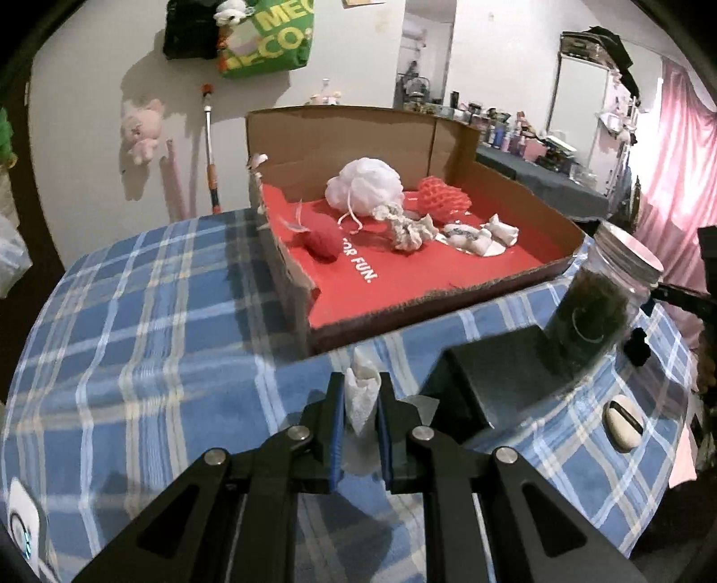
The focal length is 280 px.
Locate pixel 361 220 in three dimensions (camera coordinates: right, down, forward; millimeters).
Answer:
(3, -110, 323)

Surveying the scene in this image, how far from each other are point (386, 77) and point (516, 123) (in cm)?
90.0

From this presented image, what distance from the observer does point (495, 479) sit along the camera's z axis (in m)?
0.058

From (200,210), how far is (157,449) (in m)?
1.188

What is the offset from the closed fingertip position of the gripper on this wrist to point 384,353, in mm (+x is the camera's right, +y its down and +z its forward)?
(16, -7, 46)

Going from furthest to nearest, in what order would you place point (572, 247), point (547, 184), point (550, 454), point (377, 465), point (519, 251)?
point (547, 184)
point (519, 251)
point (572, 247)
point (550, 454)
point (377, 465)

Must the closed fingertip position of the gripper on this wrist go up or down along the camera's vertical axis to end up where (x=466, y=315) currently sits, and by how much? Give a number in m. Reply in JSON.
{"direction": "up", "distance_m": 0.032}

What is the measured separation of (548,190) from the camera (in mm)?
797

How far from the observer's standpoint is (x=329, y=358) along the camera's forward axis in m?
0.168

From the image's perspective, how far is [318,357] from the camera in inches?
6.60

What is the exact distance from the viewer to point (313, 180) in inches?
13.58

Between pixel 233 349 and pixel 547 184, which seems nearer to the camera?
pixel 233 349

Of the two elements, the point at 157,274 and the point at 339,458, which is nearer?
the point at 339,458

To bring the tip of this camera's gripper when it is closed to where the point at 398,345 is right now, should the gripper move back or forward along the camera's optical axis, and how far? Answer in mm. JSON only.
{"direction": "forward", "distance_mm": 50}

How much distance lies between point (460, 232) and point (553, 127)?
2.052 meters

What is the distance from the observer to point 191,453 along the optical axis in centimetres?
12.0

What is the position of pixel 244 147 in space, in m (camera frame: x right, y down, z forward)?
(-0.471, -0.674, 0.917)

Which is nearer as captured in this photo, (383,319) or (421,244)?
(383,319)

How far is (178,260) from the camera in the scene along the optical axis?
250 millimetres

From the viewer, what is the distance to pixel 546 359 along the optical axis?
112 millimetres

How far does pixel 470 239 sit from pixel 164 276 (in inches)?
13.35

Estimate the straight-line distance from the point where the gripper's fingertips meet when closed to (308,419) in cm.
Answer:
4.4

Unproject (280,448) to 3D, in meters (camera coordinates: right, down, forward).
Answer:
(-0.023, 0.040, 0.072)

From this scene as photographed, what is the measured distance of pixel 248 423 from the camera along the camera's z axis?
139 mm

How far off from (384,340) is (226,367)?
10.6 cm

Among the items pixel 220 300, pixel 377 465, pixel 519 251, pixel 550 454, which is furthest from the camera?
pixel 519 251

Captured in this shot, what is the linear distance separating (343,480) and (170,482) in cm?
10.0
